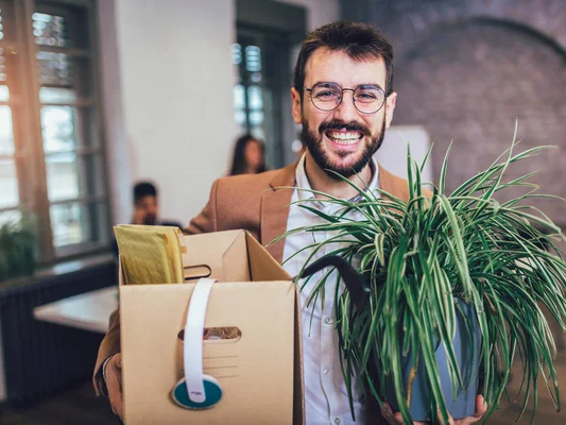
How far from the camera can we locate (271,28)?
18.0 ft

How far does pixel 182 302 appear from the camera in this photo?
0.84m

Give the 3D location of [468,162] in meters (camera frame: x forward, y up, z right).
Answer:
(6.02, 0.55, 2.02)

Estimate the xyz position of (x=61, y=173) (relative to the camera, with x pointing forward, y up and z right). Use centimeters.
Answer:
(385, 27, -153)

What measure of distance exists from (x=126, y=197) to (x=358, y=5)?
3831 mm

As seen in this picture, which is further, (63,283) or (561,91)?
(561,91)

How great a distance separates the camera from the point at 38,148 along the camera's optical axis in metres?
3.64

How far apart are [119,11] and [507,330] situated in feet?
11.8

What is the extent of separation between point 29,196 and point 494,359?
11.2 ft

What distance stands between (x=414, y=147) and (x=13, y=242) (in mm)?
2440

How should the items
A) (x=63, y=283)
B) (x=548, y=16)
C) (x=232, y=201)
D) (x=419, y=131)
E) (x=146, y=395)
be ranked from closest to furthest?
(x=146, y=395) < (x=232, y=201) < (x=419, y=131) < (x=63, y=283) < (x=548, y=16)

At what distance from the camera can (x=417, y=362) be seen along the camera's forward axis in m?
0.92

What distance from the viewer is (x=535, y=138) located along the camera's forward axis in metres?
5.65

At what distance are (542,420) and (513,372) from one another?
2.10 feet

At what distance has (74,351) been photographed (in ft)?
12.0

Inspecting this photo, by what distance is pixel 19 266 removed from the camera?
3439mm

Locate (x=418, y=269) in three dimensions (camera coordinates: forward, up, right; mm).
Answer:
(873, -89, 214)

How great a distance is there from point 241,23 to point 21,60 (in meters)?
2.22

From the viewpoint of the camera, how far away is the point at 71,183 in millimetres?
3938

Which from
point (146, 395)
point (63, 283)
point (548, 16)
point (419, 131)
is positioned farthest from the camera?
point (548, 16)

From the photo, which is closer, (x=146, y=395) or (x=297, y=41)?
(x=146, y=395)

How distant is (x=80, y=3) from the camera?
3.81m

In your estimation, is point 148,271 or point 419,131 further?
point 419,131
